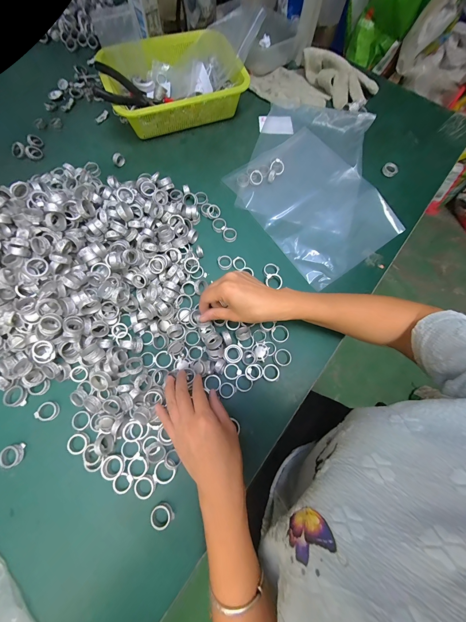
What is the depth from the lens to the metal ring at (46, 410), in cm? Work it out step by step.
Edges: (33, 413), (59, 413)
Physical size across the line of sight: about 3.6 cm
Size in pixels = 59 - 33 = 26 px
Focal length: about 250 px
Depth = focal length * physical size / size in pixels = 250 * 3.6 / 26 = 34.6 cm
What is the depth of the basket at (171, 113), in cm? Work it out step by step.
Edges: (112, 109), (249, 75)
Physical size across the line of sight: about 29.2 cm
Size in pixels = sqrt((249 - 112)^2 + (109 - 75)^2) = 141 px
Depth = focal length * physical size / size in pixels = 250 * 29.2 / 141 = 51.8 cm
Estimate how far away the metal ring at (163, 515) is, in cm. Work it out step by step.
Edges: (162, 501), (162, 531)
Physical size across the line of sight: about 3.7 cm
Size in pixels = 531 - 501 = 30 px
Depth = focal length * physical size / size in pixels = 250 * 3.7 / 30 = 30.8 cm
